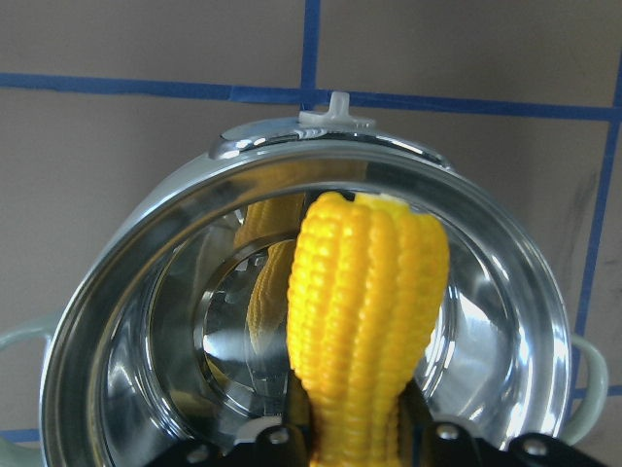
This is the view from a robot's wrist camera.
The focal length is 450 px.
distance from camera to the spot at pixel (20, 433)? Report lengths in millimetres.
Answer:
315
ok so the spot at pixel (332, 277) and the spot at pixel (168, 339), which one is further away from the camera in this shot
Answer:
spot at pixel (168, 339)
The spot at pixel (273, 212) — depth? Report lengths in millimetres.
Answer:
229
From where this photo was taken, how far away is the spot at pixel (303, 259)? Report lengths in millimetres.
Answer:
133
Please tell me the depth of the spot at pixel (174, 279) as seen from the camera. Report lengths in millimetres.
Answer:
253
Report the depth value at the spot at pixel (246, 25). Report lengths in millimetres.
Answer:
286
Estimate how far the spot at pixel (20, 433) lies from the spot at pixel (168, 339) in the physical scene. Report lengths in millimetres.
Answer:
156
